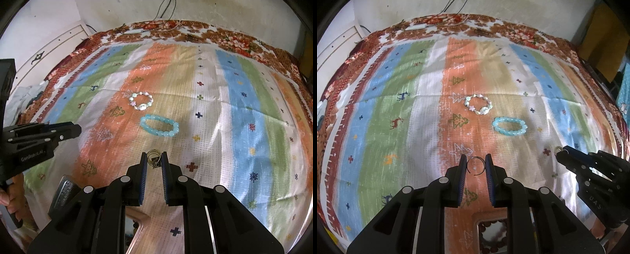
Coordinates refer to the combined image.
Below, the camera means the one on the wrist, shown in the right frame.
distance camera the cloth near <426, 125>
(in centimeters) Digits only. 23.2
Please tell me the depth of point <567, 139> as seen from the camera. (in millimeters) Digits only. 268
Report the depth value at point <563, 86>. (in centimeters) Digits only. 40.4
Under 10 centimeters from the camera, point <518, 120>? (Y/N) N
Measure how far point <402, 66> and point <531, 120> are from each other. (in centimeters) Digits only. 44.6
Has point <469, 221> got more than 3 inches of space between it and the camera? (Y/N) Y
